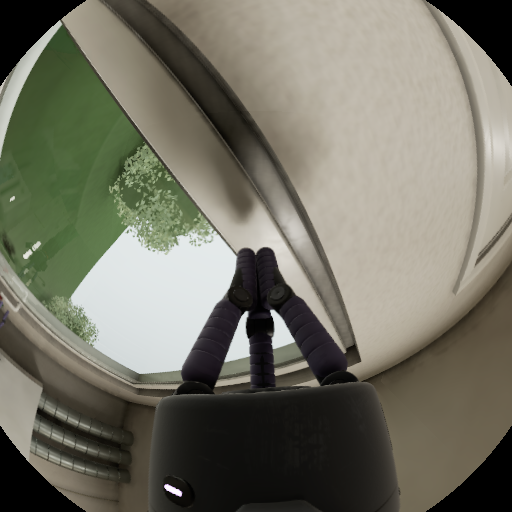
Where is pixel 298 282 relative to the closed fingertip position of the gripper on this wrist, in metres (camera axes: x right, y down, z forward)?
(0.049, 0.023, 0.080)

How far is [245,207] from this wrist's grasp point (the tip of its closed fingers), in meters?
0.056

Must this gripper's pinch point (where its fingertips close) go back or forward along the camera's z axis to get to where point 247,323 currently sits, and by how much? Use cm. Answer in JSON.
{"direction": "back", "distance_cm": 2.9}

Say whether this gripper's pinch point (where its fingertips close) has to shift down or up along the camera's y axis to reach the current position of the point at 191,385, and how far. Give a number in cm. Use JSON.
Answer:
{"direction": "down", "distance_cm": 3.2}

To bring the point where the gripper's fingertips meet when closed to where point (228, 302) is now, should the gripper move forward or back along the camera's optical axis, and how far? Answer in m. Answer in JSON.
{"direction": "back", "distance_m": 0.047}

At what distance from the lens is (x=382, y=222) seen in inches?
5.28

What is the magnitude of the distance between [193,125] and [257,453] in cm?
17.0

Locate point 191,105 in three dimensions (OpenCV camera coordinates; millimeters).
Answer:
(-49, -114, 101)

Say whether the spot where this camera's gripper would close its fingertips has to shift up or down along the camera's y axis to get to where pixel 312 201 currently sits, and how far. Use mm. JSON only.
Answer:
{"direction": "up", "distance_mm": 46}

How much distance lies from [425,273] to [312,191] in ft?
0.713

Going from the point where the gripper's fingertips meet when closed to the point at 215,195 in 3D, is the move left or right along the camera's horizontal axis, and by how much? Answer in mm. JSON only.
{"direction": "left", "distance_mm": 34}

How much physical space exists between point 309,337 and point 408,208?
15.4cm

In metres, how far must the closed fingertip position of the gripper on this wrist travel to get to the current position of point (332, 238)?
0.067

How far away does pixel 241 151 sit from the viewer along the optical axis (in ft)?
0.471

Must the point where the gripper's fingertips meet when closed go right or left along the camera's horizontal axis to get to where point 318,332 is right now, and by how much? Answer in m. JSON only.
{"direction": "right", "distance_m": 0.024}

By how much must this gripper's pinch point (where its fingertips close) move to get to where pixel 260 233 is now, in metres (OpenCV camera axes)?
(0.004, -0.029, 0.041)

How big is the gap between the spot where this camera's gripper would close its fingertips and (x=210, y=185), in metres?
0.077

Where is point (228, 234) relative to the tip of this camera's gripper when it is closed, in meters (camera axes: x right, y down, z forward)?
(-0.026, -0.028, 0.039)

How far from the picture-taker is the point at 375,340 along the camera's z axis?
0.913 feet

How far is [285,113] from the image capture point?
0.088 m
